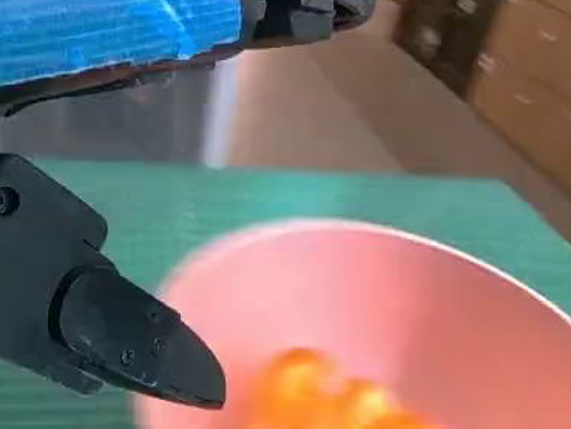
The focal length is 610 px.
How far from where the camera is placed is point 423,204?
54.3 cm

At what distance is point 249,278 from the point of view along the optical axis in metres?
0.30

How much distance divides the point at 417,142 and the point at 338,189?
1.89m

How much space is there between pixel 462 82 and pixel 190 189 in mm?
2547

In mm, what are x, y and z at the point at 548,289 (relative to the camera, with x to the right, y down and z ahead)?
(195, 55, 471)

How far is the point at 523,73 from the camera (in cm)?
238.0

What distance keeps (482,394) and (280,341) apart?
0.10 m

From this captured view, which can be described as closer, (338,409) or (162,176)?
(338,409)

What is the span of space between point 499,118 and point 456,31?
57.2 centimetres

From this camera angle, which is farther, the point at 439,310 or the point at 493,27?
the point at 493,27

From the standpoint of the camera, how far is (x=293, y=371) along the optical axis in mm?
283

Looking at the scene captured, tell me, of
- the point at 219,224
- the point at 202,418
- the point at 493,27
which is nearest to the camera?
the point at 202,418

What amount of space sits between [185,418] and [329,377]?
80mm

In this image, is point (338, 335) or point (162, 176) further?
point (162, 176)

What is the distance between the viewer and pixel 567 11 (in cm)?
217.2

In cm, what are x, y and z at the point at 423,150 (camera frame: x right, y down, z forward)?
(51.6, -24.3, 230.2)

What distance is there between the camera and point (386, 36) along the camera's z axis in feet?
11.40

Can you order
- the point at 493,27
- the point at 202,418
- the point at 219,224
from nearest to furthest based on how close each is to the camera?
the point at 202,418 < the point at 219,224 < the point at 493,27

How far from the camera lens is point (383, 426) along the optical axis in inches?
10.57

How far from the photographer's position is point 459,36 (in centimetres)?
282.9

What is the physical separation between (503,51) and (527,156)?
1.511ft

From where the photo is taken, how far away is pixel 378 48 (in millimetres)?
3306

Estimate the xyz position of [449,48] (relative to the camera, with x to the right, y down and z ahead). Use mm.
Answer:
(785, -796, 2893)
